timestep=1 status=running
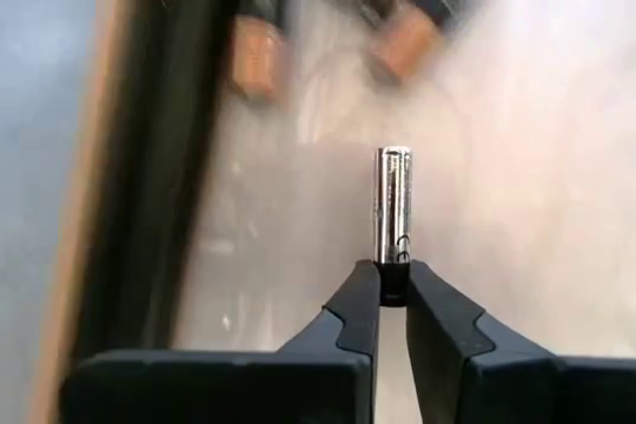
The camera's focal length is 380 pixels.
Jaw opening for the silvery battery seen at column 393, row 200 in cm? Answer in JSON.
{"answer_cm": 1.0}
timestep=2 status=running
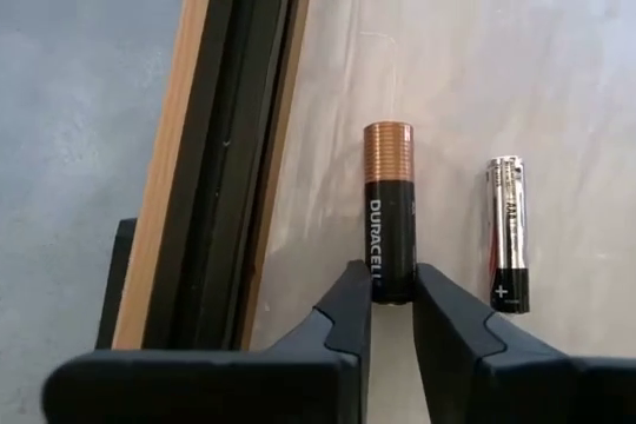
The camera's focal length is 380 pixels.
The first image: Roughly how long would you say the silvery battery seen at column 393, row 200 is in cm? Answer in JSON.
{"answer_cm": 3.2}
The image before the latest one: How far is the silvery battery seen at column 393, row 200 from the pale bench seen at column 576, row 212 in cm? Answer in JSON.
{"answer_cm": 5.8}
